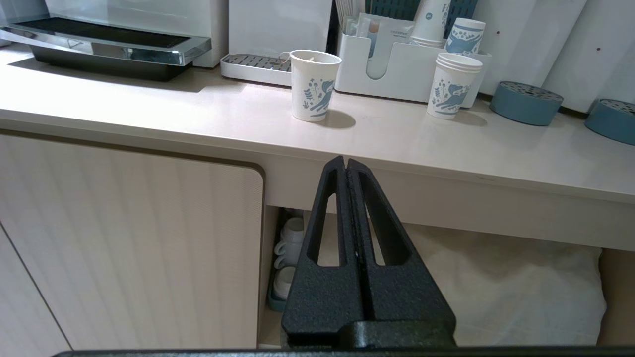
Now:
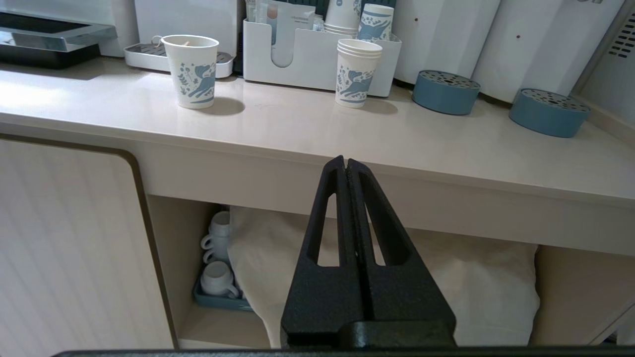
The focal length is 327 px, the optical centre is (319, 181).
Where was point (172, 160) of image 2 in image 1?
[302, 173]
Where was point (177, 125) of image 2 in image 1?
[309, 139]
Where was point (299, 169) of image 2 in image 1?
[426, 181]
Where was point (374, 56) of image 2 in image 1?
[476, 71]
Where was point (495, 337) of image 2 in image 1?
[562, 339]
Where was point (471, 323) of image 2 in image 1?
[542, 326]
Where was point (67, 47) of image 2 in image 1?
[183, 61]
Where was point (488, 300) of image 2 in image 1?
[558, 304]
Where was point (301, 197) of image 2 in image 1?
[420, 208]
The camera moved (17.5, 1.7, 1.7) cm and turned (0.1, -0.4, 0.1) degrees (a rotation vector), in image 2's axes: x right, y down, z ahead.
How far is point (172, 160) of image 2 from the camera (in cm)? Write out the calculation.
In image 1: (302, 173)
Lens distortion: small
Corrected for the turn = (302, 173) rotated by (-0.1, 0.4, -0.1) degrees = (304, 174)
Shift in x = 304 - 172 = 132 px
Pixels from centre = 304 - 319 = -15 px
Depth = (focal length × move right - pixels from centre × move ahead) / shift = (327 × 17.5 - (-15) × 1.7) / 132 = (5722.5 - (-25.5)) / 132 = 5748 / 132 = 43.5 cm
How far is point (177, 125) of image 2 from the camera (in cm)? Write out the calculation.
In image 1: (309, 139)
Lens distortion: small
Corrected for the turn = (309, 139) rotated by (-0.1, 0.4, -0.1) degrees = (311, 140)
Shift in x = 311 - 177 = 134 px
Pixels from centre = 311 - 319 = -8 px
Depth = (focal length × move right - pixels from centre × move ahead) / shift = (327 × 17.5 - (-8) × 1.7) / 134 = (5722.5 - (-13.6)) / 134 = 5736.1 / 134 = 42.8 cm
